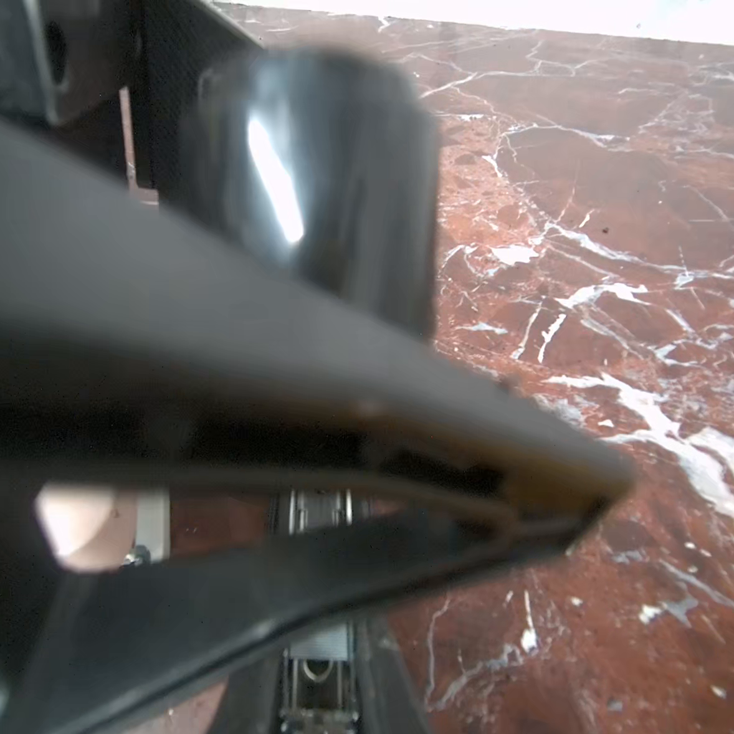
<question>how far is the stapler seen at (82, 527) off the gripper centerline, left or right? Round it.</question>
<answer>left: 2 in</answer>
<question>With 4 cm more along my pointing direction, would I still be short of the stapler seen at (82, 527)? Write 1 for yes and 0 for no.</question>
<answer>0</answer>
